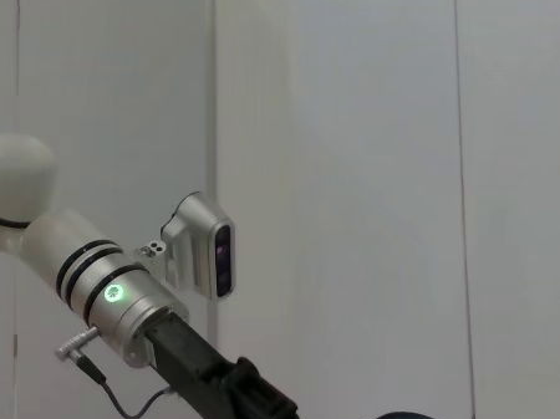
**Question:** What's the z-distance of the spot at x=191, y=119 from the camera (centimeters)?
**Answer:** ~145.8 centimeters

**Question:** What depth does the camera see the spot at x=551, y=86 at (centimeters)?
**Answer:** ~64.7 centimeters

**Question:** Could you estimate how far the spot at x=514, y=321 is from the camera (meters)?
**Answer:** ~0.685 meters

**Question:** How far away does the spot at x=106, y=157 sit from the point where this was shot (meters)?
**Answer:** ~1.409 meters

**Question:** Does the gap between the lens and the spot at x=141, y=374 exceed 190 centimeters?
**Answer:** no

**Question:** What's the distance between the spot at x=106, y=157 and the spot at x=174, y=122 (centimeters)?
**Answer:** ~14.5 centimeters

